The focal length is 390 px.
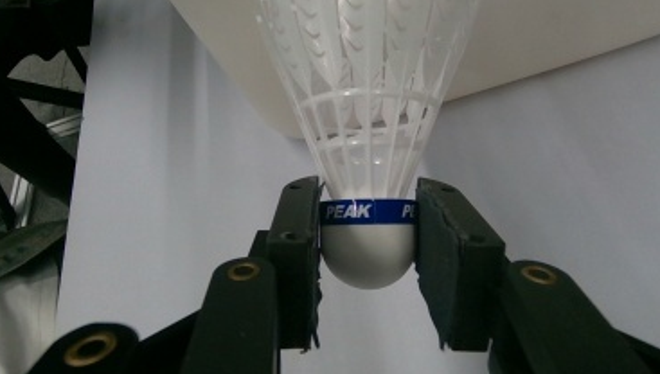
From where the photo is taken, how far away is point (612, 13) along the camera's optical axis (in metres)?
0.169

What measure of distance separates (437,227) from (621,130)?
162 millimetres

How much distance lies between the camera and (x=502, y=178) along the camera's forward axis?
0.192 meters

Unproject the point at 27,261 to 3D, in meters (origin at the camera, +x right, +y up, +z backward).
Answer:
(-0.281, -0.069, -0.361)

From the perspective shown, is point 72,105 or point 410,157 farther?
point 72,105

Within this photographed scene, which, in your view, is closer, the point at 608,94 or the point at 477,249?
the point at 477,249

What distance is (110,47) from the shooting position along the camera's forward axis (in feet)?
1.057

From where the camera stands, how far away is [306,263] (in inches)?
2.84

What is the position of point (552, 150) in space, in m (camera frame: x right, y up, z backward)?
(0.110, 0.018, -0.192)

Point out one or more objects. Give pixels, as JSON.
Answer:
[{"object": "blue band", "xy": [367, 213]}]

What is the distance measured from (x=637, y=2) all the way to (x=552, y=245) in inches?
4.35

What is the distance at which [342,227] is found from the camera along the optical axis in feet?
0.293

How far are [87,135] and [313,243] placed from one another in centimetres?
27.6

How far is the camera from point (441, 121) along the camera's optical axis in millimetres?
214

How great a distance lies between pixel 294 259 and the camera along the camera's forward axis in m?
0.072

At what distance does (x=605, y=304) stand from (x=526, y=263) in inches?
4.82

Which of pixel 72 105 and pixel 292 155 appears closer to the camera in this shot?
pixel 292 155

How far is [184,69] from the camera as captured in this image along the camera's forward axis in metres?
0.287
